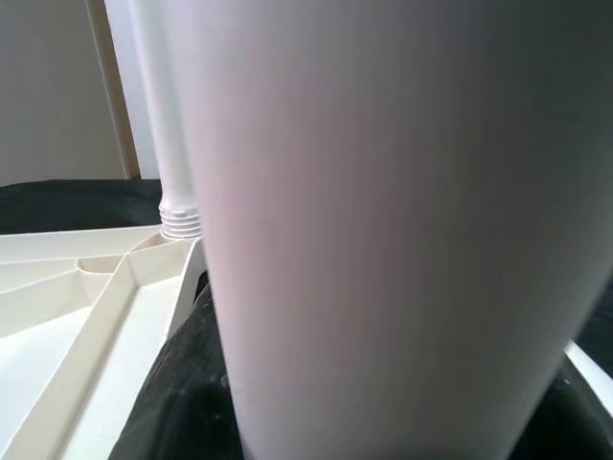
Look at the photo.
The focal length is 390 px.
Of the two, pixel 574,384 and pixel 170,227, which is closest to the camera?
Pixel 574,384
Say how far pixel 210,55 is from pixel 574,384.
7.2 centimetres
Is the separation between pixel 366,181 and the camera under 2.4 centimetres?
Nope
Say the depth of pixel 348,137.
4.2 centimetres
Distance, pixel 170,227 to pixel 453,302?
30.8 centimetres
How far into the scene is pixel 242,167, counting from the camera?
4.8 centimetres
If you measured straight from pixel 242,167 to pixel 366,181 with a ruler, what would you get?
1.6 centimetres
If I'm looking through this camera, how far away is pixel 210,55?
4.5 centimetres
